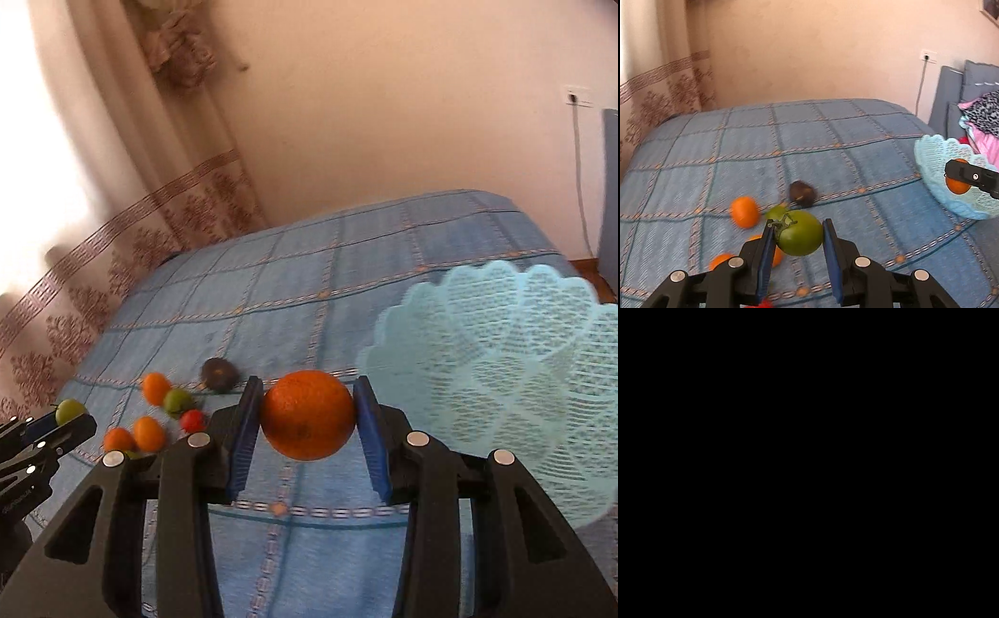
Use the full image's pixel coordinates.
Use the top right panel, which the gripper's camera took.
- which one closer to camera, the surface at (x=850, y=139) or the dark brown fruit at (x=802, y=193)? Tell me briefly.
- The dark brown fruit at (x=802, y=193) is closer to the camera.
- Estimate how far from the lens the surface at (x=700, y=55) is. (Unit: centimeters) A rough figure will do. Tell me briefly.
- About 90 cm from the camera.
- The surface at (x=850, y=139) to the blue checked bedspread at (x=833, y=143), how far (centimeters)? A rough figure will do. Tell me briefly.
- Roughly 4 cm in a straight line.
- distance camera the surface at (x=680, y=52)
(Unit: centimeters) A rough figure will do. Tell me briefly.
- I'd say 59 cm.
